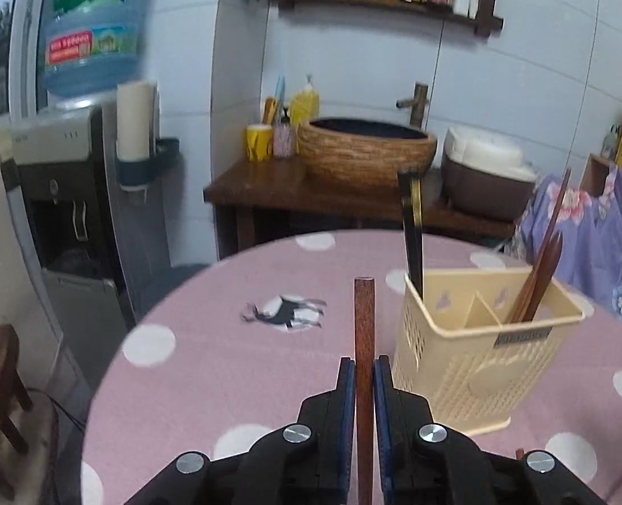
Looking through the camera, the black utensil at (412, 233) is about 23.1 cm away.
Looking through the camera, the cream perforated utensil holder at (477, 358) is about 20.7 cm away.
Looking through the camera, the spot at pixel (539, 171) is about 86.9 cm away.
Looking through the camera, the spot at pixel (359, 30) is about 98.6 cm away.
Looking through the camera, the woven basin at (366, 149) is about 76.5 cm away.
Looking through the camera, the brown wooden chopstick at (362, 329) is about 11.6 cm away.
